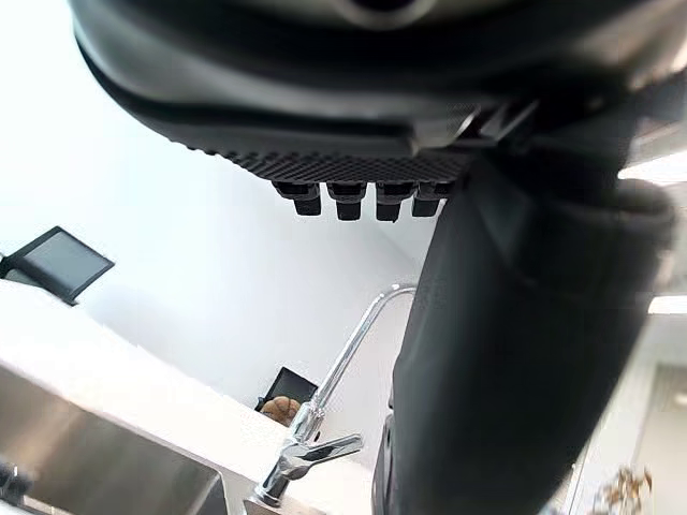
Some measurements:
Depth of the tall tap from the viewer?
Answer:
Approx. 0.477 meters.
Not the pixel distance, the real one: how far is pixel (603, 64) from pixel (640, 328)?
Answer:
Approx. 0.036 meters.
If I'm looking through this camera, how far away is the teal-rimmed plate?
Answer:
I don't see a teal-rimmed plate.
What distance is there between pixel (340, 159) and pixel (420, 495)?
Answer:
Approx. 0.068 meters.
